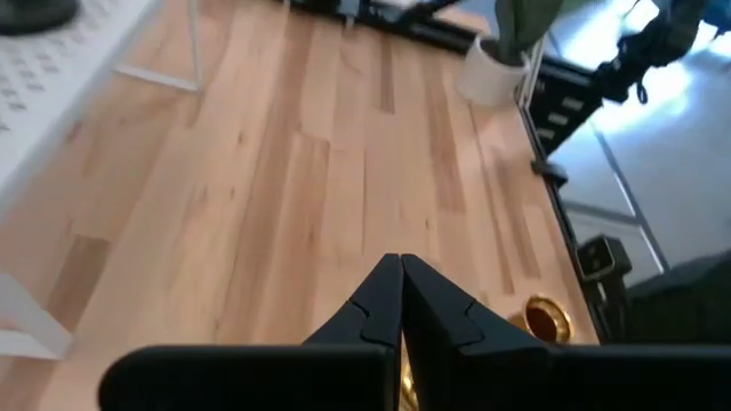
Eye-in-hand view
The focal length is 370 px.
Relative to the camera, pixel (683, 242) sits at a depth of 213 cm.
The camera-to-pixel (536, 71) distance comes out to 64 cm.
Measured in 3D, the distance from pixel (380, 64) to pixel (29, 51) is 47 cm.
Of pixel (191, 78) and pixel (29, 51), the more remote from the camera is pixel (191, 78).
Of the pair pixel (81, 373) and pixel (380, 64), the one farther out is pixel (380, 64).
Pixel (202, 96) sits 45 cm from the camera.
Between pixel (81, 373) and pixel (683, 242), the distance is 277 cm.
